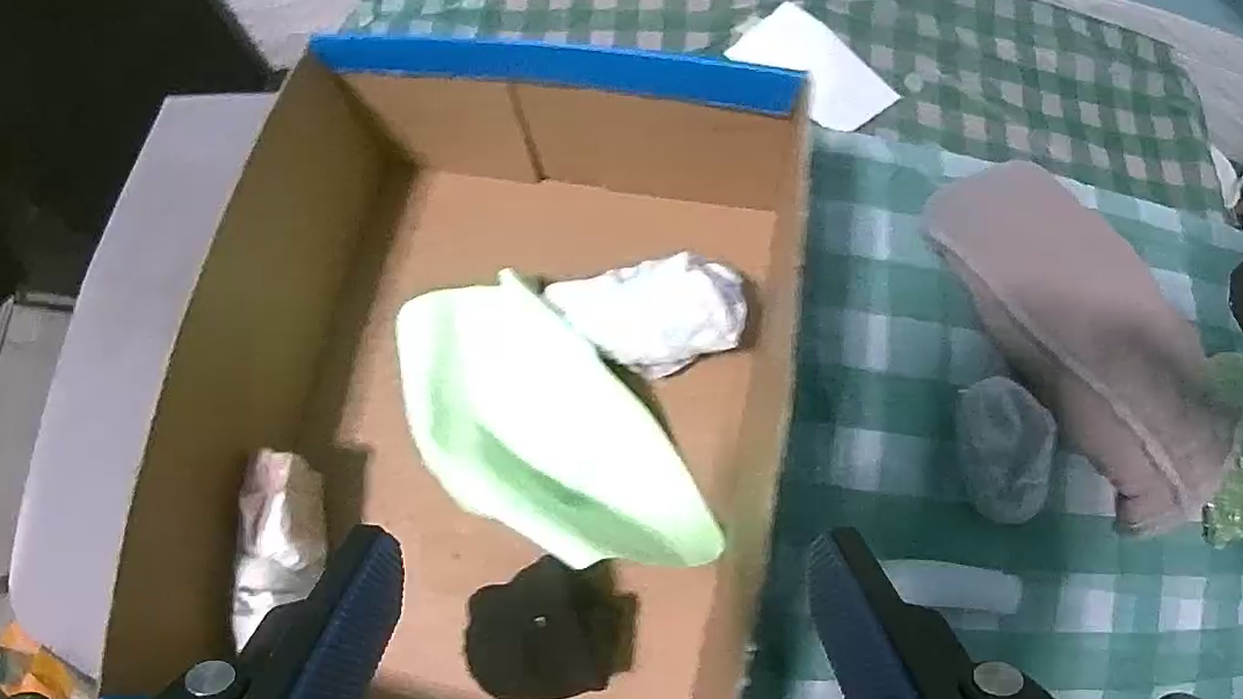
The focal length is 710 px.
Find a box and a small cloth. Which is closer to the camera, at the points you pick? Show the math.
Box: pixel (402, 165), depth ≈ 38.0 cm
Small cloth: pixel (518, 416), depth ≈ 31.7 cm
Comparison: 31.7 < 38.0
Closer to the camera: small cloth
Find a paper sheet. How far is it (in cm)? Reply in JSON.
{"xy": [847, 92], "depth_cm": 73.2}
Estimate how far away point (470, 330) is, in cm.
33.8
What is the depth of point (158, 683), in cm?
23.0
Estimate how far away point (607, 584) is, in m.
0.30
